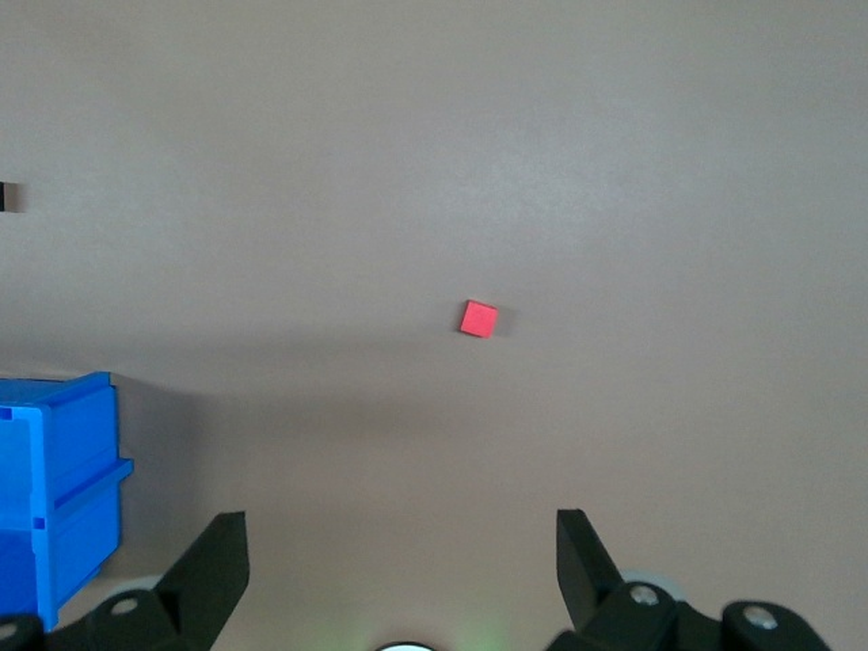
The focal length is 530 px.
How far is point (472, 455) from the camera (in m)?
0.670
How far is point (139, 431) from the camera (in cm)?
68.0
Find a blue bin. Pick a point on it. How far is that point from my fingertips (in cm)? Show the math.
Where the fingertips would meet: at (402, 518), depth ≈ 16.4 cm
Blue bin: at (61, 468), depth ≈ 56.4 cm
Ahead = object depth − fingertip depth = 56.4 − 16.4 = 40.0 cm
Right of the fingertips ≈ -39.7 cm
Down from the fingertips ≈ 9.3 cm
Distance = √(ahead² + right² + down²) = √(40.0² + (-39.7)² + 9.3²) = 57.1 cm
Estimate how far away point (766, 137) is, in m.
0.600
